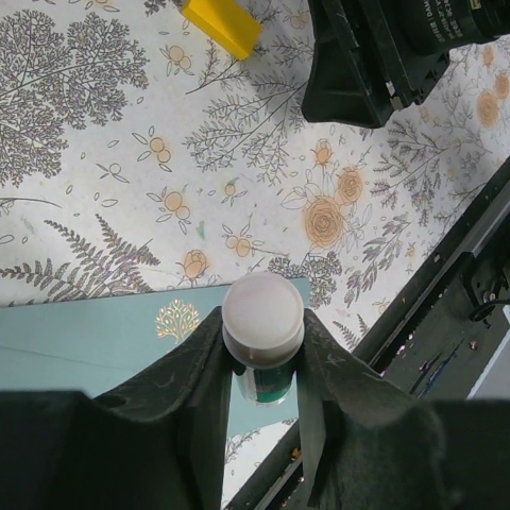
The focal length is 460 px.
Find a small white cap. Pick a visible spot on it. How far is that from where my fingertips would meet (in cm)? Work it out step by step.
Where the fingertips would meet: at (263, 317), depth ≈ 14.9 cm
Small white cap: at (262, 308), depth ≈ 10.9 cm
Ahead = object depth - fingertip depth = 10.9 - 14.9 = -4.0 cm
Right of the fingertips ≈ 0.1 cm
Down from the fingertips ≈ -0.7 cm
Distance = √(ahead² + right² + down²) = √((-4.0)² + 0.1² + (-0.7)²) = 4.1 cm
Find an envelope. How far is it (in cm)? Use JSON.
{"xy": [74, 344], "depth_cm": 26.5}
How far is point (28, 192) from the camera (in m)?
0.250
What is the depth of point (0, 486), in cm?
3.0
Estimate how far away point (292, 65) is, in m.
0.344
